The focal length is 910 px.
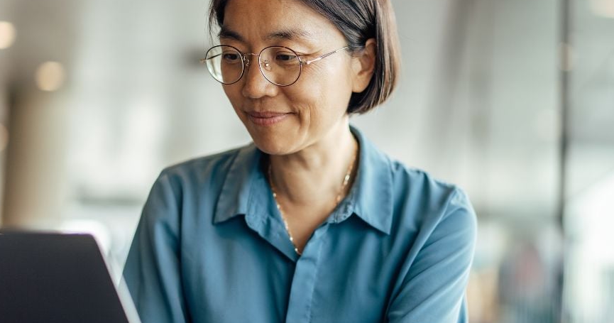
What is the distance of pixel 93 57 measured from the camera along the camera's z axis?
9.23m

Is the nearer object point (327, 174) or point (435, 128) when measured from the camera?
point (327, 174)

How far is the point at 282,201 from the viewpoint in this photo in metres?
1.44

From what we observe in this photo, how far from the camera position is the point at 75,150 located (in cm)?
1409

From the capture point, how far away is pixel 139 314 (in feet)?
4.30

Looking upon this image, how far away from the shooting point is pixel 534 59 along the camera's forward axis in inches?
163

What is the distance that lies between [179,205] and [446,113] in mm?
8549

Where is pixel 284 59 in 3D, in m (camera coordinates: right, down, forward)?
(-0.03, -0.14, 1.26)

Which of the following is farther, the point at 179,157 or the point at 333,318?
the point at 179,157

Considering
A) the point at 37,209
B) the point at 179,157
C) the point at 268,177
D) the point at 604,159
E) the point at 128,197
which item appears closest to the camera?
the point at 268,177

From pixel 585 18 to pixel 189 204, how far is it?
6.52 ft

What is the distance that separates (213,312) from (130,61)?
8.24 m

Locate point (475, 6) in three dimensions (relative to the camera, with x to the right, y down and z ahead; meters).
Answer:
(1.17, -1.09, 6.31)

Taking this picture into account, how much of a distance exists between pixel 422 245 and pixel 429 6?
19.0 ft

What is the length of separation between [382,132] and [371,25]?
10750 millimetres

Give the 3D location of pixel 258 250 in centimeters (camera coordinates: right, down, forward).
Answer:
(-7, 13, 134)

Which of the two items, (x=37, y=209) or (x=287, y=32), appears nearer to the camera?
(x=287, y=32)

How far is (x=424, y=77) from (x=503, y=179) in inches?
150

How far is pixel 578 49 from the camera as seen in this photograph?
3094mm

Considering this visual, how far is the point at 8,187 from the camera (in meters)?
11.9

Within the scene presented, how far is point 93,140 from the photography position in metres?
13.7

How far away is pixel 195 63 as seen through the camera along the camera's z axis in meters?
9.13

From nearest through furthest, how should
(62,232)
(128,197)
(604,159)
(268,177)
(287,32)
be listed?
(62,232), (287,32), (268,177), (604,159), (128,197)
